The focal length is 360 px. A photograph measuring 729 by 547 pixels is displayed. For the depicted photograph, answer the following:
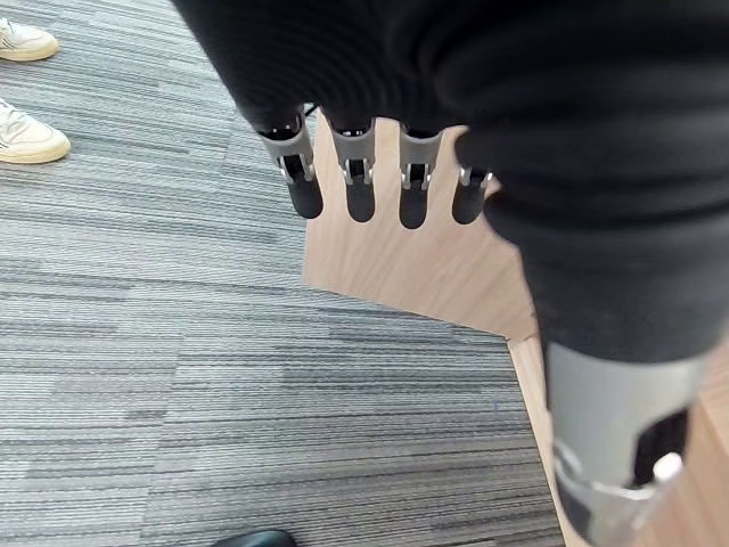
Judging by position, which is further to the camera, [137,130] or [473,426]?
[137,130]

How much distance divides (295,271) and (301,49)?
1.724ft

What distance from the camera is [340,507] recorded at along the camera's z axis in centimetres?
42.5

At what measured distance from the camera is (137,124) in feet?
2.229

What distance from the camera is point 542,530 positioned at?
0.481 m

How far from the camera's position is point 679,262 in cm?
5.2

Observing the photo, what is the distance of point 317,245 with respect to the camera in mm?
448

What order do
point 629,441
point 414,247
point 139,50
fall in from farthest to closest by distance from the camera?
1. point 139,50
2. point 414,247
3. point 629,441

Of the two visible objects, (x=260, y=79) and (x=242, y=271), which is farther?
(x=242, y=271)

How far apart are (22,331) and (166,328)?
166mm

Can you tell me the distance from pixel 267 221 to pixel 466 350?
16.07 inches

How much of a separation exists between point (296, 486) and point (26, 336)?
0.385 metres

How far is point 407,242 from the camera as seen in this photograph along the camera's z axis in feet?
1.372

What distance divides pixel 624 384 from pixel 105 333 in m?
0.564

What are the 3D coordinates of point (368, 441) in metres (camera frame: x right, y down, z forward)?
(-0.006, 0.194, 0.470)

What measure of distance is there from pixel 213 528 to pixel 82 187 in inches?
21.79

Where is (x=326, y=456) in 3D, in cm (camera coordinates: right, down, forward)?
(-5.9, 20.4, 45.0)

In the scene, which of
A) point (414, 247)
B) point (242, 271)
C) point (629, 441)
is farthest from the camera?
point (242, 271)

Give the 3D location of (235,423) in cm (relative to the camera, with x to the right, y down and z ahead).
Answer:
(-17.1, 16.0, 44.4)

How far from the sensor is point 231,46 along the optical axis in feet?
0.230

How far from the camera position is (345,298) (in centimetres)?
57.8

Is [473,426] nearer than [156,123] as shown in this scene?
Yes

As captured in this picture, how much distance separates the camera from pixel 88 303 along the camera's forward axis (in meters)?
0.482
